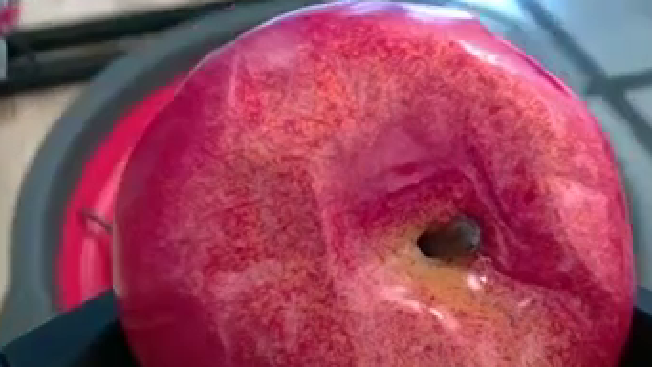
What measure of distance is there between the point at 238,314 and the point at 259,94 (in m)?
0.028

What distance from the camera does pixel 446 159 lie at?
82 millimetres

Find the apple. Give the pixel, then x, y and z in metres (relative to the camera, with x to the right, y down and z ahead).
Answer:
[373,247], at (0.006, 0.008, 0.079)

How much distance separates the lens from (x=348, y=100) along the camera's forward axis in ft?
0.267

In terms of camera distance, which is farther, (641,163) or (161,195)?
(641,163)

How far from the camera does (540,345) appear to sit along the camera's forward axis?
78 mm

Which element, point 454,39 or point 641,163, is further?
point 641,163

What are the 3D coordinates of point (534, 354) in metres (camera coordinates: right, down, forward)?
(0.026, 0.021, 0.077)

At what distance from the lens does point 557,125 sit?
0.272ft

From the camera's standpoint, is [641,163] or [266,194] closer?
[266,194]

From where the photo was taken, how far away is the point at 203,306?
76 millimetres

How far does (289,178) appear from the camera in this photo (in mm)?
78

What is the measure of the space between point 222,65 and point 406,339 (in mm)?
43

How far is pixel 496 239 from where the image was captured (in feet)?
0.269

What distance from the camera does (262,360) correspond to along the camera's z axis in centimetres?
7.5

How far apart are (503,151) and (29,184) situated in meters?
0.164

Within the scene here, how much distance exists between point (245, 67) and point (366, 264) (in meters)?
0.030

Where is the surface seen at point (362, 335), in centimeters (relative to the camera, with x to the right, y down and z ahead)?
(0.4, 1.8, 7.5)
